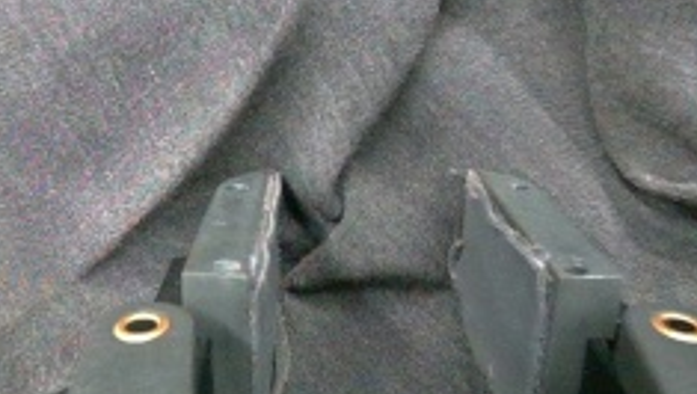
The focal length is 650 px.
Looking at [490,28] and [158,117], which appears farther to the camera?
[490,28]

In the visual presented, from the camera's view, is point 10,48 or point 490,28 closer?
point 10,48

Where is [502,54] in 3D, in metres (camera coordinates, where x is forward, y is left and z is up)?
(0.156, -0.037, 0.034)

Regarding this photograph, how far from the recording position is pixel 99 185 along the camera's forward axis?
0.11 m

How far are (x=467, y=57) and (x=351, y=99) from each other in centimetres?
3.9

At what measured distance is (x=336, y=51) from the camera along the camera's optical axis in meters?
0.13

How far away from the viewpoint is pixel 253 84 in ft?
0.39

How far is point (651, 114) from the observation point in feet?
0.46

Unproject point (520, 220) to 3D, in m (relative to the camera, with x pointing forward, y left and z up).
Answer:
(0.089, -0.023, -0.003)

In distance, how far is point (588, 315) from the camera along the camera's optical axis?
77 millimetres

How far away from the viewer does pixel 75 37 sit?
4.40 inches

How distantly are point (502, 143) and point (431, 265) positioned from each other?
3.6 cm

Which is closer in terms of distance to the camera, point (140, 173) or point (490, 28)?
point (140, 173)

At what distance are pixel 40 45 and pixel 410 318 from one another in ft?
0.27

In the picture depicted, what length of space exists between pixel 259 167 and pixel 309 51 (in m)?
0.03

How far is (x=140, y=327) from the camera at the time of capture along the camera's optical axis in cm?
7.2

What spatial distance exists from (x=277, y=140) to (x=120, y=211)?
33 mm

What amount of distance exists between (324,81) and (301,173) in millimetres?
20

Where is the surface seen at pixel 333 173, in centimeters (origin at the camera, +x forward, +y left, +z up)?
(12.2, 0.3, 0.5)

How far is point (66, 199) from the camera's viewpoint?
110 millimetres

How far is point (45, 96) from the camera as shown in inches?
4.30
